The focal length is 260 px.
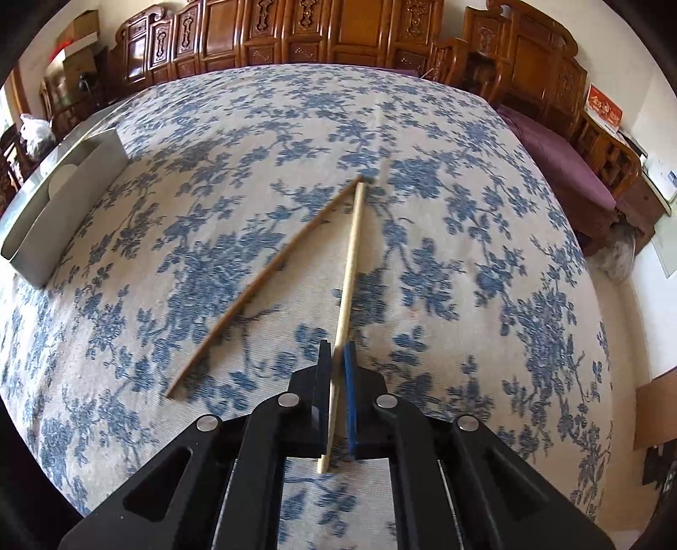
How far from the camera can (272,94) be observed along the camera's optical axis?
0.32 m

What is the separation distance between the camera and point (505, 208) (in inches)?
7.96

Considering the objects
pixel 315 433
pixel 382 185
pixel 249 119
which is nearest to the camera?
pixel 315 433

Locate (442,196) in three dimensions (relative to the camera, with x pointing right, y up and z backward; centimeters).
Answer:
(8.9, 7.5, -19.9)

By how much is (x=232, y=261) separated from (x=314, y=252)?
53 mm

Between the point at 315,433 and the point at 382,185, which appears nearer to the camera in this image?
the point at 315,433

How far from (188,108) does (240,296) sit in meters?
0.40

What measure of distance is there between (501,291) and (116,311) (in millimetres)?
267

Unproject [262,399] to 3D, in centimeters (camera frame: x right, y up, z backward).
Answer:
(-3.7, -5.6, -11.6)

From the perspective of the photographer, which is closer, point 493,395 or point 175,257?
point 493,395

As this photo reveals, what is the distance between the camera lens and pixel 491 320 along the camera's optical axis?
0.468 ft

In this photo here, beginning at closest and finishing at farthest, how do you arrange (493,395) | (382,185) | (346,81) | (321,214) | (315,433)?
(315,433) → (493,395) → (321,214) → (382,185) → (346,81)

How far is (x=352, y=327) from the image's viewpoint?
0.452ft

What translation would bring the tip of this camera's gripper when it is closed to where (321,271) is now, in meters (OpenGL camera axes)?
(-0.010, 0.045, -0.026)

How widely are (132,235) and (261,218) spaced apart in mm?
119

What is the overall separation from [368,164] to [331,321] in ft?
0.50

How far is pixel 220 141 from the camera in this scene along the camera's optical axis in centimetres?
23.8

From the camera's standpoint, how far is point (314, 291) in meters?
0.15

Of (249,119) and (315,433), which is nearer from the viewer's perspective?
(315,433)

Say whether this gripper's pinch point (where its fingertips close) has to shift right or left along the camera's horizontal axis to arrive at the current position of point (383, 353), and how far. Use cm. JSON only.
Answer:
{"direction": "right", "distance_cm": 2.3}

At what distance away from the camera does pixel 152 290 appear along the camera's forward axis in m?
0.14

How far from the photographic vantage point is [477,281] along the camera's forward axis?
157 mm

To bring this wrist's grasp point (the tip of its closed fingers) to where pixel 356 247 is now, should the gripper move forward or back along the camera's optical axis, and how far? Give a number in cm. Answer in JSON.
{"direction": "forward", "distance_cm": 3.4}

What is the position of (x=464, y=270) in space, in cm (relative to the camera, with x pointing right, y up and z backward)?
(8.6, 1.0, -16.1)

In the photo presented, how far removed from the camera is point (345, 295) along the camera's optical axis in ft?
0.48

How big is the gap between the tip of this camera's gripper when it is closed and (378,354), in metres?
0.02

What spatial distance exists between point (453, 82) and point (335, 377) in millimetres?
738
